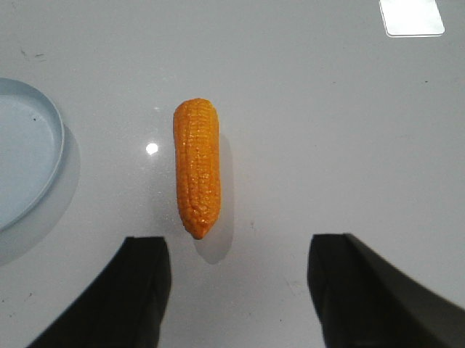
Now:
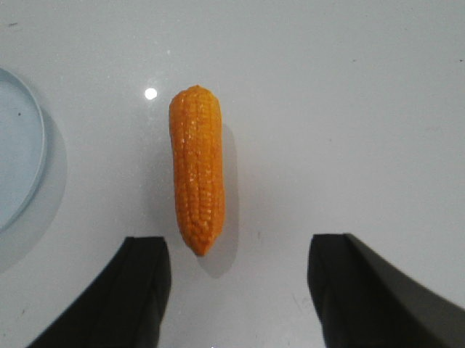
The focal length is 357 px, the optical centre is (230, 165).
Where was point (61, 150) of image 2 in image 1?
[75, 155]
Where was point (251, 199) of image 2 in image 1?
[245, 195]
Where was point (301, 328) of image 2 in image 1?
[292, 308]
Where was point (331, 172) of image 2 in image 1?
[316, 171]
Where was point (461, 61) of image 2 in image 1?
[425, 81]
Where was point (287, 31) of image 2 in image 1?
[275, 59]
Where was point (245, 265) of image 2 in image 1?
[240, 253]
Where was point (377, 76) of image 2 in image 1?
[353, 93]
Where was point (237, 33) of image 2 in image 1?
[233, 60]
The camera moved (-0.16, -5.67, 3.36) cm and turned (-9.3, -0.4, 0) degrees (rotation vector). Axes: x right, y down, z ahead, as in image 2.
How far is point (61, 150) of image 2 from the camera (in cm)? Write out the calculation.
Match in image 1: (75, 155)
Lens distortion: small
Corrected for the turn = (75, 155) rotated by (9.3, 0.4, 0) degrees = (75, 96)
Disparity in y = 96 − 150 = -54 px
Pixels from centre = 96 − 165 = -69 px
Depth = (focal length × move down − pixels from centre × move ahead) ÷ disparity = (357 × (-5.67) − (-69) × 3.36) ÷ (-54) = (-2024.19 − (-231.84)) ÷ (-54) = -1792.35 ÷ (-54) = 33.2 cm
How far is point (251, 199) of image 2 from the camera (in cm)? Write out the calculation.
Match in image 1: (245, 195)
Lens distortion: small
Corrected for the turn = (245, 195) rotated by (9.3, 0.4, 0) degrees = (247, 137)
Disparity in y = 137 − 199 = -62 px
Pixels from centre = 137 − 165 = -28 px
Depth = (focal length × move down − pixels from centre × move ahead) ÷ disparity = (357 × (-5.67) − (-28) × 3.36) ÷ (-62) = (-2024.19 − (-94.08)) ÷ (-62) = -1930.11 ÷ (-62) = 31.1 cm
